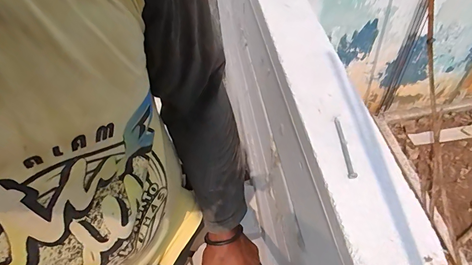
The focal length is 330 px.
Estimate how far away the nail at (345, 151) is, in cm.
32.3
